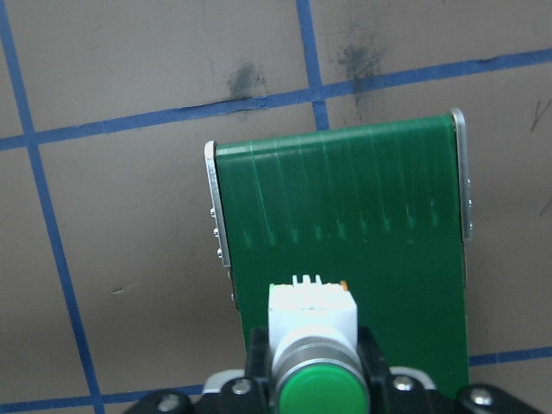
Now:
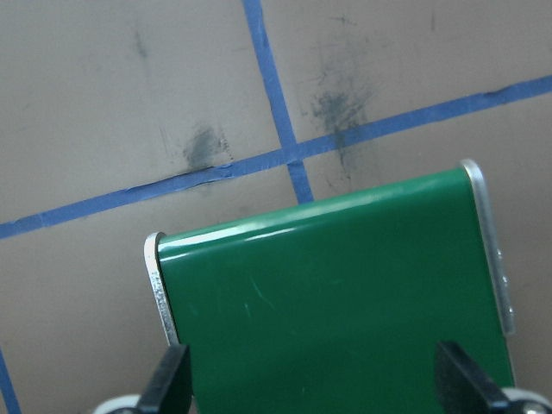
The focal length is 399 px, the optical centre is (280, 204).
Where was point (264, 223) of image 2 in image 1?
[295, 142]
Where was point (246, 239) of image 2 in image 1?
[281, 152]
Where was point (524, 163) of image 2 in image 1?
[500, 121]
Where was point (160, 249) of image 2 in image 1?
[217, 153]
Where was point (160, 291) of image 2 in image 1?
[215, 184]
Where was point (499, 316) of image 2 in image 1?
[462, 226]
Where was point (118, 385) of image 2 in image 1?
[156, 268]
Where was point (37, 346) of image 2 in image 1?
[91, 231]
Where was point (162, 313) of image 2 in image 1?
[214, 200]
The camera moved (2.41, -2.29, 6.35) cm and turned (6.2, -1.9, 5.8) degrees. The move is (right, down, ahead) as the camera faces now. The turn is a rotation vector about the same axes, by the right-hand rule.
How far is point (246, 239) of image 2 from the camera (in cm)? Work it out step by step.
Same point in image 1: (281, 152)
Lens distortion: small
Without the rotation = (281, 152) rotated by (-6.2, 1.9, -5.8) degrees = (291, 195)
Shift in x = 291 - 246 = 45 px
Pixels from centre = 291 - 280 = 11 px
Depth = (focal length * move right - pixels from centre * move ahead) / shift = (399 * 2.41 - 11 * 6.35) / 45 = (961.59 - 69.85) / 45 = 891.74 / 45 = 19.8 cm
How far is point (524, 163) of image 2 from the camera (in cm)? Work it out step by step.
Same point in image 1: (500, 121)
Lens distortion: small
Without the rotation = (500, 121) rotated by (-6.2, 1.9, -5.8) degrees = (506, 142)
Shift in y = 142 - 163 = -21 px
Pixels from centre = 142 - 204 = -62 px
Depth = (focal length * move down - pixels from centre * move ahead) / shift = (399 * (-2.29) - (-62) * 6.35) / (-21) = (-913.71 - (-393.7)) / (-21) = -520.01 / (-21) = 24.8 cm
